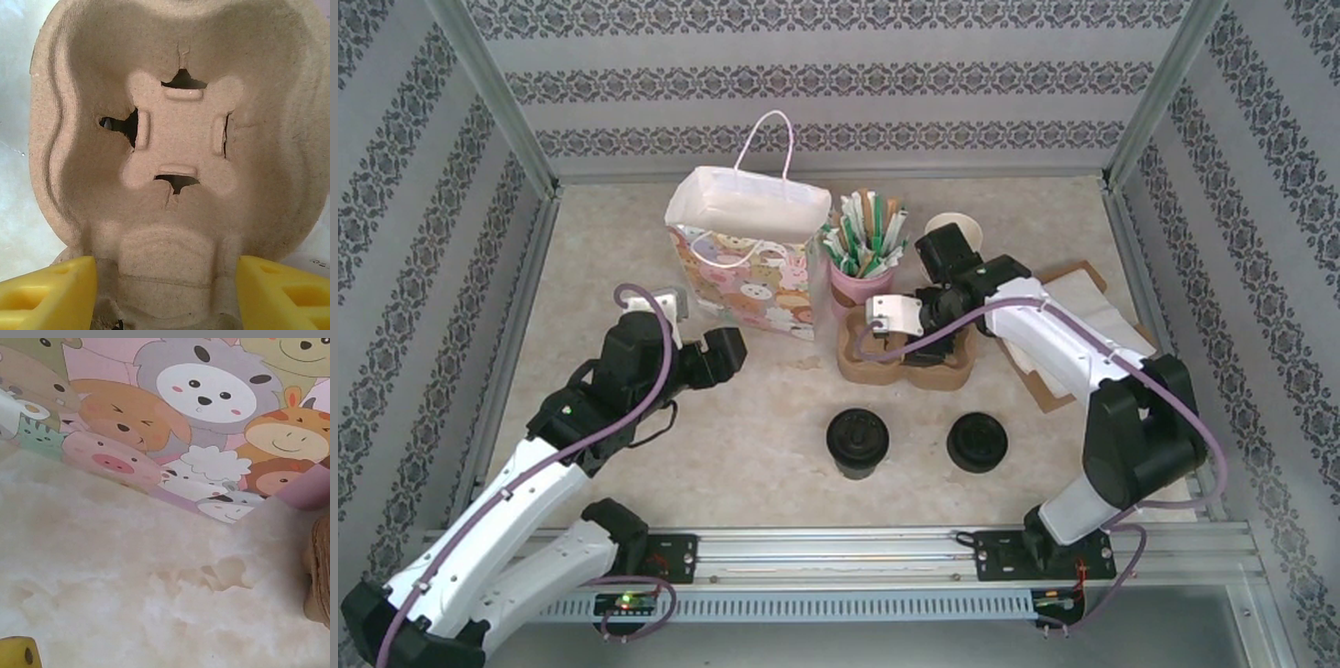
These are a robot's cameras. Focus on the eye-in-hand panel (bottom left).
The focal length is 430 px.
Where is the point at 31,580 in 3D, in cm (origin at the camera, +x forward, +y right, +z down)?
(28.6, -8.5, 5.0)

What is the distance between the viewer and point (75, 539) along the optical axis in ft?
1.00

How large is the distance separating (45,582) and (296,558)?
0.679 ft

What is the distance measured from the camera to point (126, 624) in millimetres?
297

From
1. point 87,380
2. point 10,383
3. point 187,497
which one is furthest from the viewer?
point 187,497

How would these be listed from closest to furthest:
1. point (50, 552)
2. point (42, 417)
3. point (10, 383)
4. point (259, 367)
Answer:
1. point (259, 367)
2. point (10, 383)
3. point (42, 417)
4. point (50, 552)

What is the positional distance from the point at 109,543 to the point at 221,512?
0.287 ft

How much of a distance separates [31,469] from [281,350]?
199mm

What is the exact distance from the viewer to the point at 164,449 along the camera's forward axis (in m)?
0.26

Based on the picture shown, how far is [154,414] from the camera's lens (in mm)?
235

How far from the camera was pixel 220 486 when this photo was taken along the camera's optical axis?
0.962 ft

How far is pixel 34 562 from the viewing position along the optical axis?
0.953ft

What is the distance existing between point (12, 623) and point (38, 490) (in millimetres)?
90

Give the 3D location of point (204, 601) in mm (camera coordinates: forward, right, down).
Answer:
(323, 30, 74)

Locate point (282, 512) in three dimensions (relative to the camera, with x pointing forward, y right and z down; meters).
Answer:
(0.382, 0.106, 0.008)

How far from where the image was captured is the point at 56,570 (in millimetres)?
294

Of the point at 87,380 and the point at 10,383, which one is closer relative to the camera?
the point at 87,380

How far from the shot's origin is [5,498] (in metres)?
0.30

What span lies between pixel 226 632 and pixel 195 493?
106 millimetres

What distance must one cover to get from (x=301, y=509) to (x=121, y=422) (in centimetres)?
21.3

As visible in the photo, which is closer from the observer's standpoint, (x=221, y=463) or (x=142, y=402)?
(x=142, y=402)

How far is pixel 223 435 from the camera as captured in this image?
9.45 inches

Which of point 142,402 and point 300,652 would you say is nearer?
point 142,402
